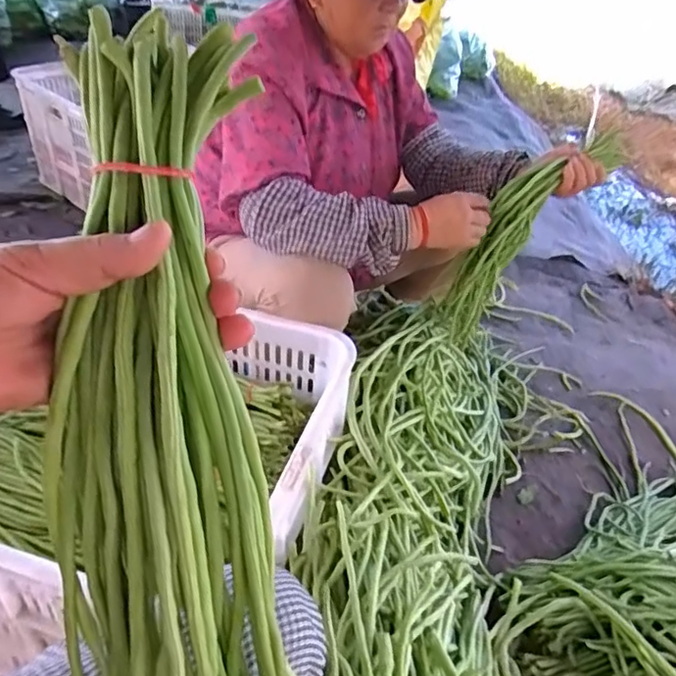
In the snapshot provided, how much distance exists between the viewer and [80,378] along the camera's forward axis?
0.807ft

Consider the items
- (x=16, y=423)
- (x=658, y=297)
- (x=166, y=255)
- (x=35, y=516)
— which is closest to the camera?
(x=166, y=255)

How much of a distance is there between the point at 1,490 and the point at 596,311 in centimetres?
145.1

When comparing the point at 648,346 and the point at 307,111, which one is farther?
the point at 648,346

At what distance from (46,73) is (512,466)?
1.632 metres

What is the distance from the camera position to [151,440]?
0.797ft

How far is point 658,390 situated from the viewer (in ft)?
4.250

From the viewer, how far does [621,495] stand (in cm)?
101.3

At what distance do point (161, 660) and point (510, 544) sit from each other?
0.778m

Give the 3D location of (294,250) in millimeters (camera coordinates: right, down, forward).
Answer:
(-60, -120, 807)

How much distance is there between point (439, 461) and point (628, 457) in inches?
18.70

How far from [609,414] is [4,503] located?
1.062m

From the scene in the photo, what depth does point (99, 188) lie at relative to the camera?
0.256 metres

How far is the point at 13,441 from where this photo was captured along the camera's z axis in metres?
0.701

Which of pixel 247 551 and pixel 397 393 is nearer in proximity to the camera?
pixel 247 551

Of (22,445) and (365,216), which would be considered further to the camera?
(365,216)

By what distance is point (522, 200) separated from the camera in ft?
2.850

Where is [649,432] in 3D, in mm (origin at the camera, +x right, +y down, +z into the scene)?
(606, 184, 1145)

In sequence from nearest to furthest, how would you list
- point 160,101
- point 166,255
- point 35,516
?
point 166,255, point 160,101, point 35,516

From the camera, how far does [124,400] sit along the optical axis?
0.244 metres

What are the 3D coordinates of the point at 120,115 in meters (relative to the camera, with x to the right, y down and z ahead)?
(-0.098, -0.101, 0.266)

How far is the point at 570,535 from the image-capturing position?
0.931 metres

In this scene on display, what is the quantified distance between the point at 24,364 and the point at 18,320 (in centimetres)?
1.9
